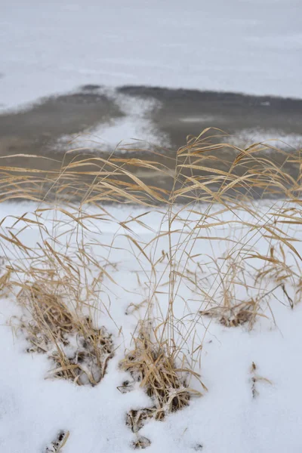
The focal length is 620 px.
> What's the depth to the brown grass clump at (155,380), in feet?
7.1 feet
